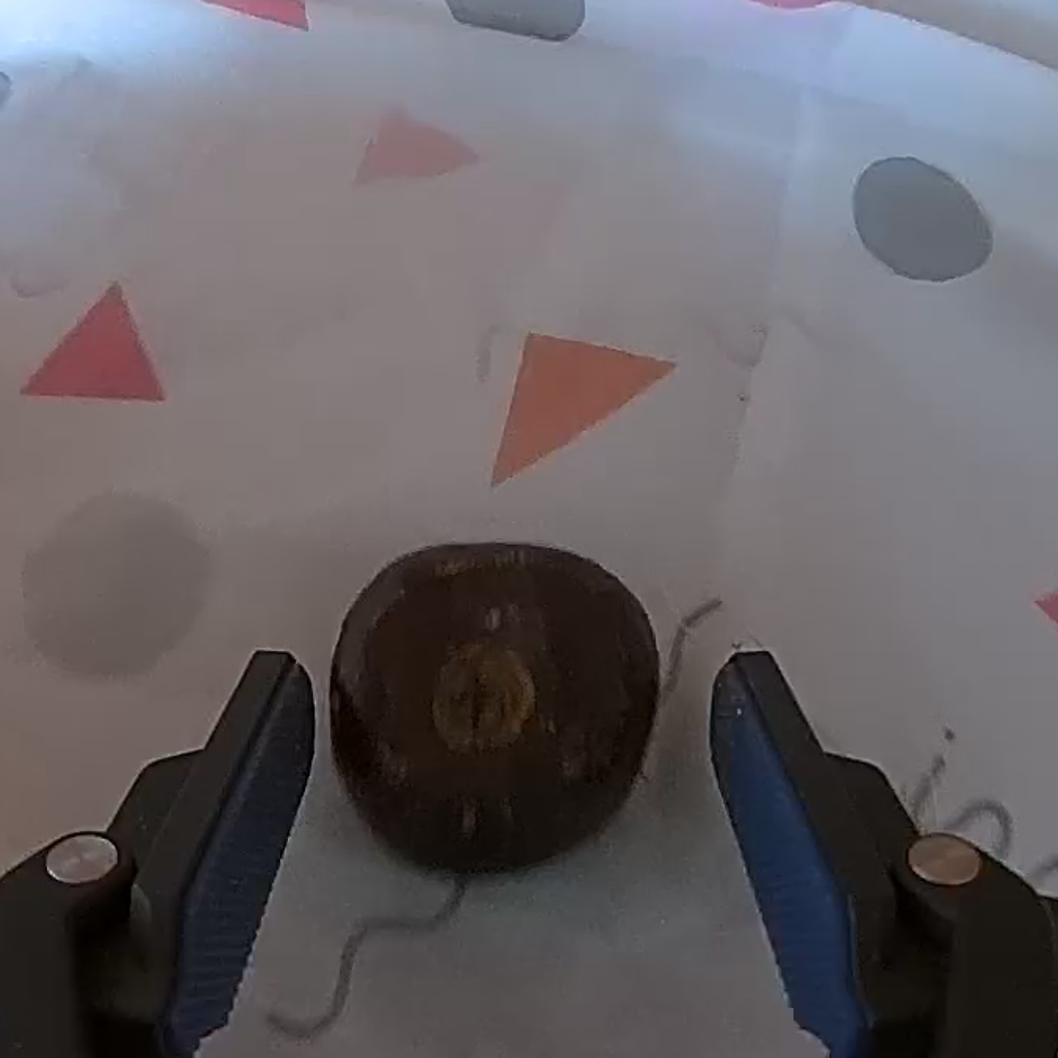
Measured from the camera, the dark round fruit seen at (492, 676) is 11 cm away.
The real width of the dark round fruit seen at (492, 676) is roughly 4 cm.
